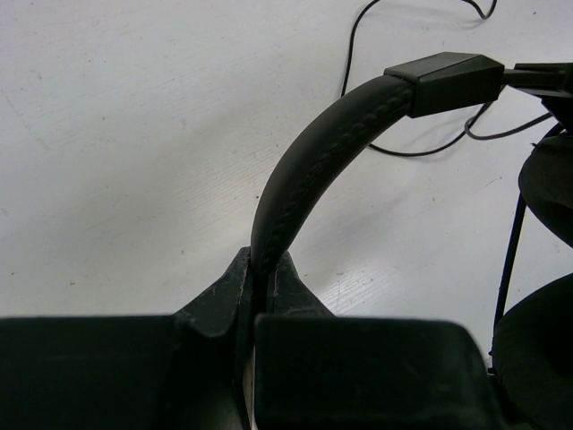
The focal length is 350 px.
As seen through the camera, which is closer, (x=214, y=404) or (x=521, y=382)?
(x=214, y=404)

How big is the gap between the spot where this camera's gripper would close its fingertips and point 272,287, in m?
0.048

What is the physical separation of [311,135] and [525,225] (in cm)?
37.5

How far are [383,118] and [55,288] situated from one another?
0.307 meters

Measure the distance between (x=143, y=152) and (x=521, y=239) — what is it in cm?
39.5

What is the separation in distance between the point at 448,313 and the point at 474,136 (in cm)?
18.9

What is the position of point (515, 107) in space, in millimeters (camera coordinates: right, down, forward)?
(260, -122, 384)

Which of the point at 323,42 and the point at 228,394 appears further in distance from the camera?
the point at 323,42

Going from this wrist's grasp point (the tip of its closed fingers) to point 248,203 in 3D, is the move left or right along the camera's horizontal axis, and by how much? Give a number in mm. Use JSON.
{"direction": "left", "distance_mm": 24}

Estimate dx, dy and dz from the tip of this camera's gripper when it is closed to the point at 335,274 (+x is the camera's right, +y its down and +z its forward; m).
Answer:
(0.058, 0.037, 0.187)

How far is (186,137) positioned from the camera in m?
0.321

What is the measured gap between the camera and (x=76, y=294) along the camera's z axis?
0.296 m

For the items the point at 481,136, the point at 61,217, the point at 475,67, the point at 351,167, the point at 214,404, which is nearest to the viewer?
the point at 214,404

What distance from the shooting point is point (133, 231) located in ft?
1.010

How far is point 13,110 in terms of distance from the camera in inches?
11.71

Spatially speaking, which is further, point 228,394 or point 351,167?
point 351,167

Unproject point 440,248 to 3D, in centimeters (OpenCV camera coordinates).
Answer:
(16.4, 3.1, 35.7)

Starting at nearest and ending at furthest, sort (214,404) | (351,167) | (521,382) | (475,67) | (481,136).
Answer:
(214,404), (475,67), (521,382), (351,167), (481,136)

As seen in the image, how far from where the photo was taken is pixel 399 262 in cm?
34.8

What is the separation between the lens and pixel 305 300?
0.091 meters

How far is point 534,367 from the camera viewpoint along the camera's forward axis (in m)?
0.147

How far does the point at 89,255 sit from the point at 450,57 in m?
0.302

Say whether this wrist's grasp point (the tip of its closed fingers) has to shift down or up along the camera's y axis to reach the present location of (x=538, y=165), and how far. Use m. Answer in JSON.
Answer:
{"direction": "up", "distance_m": 0.034}

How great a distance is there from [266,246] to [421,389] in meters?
0.078

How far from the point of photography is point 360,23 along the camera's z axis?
359mm

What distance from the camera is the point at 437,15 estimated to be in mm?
376

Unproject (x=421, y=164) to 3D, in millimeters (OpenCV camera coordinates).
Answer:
(145, -55, 360)
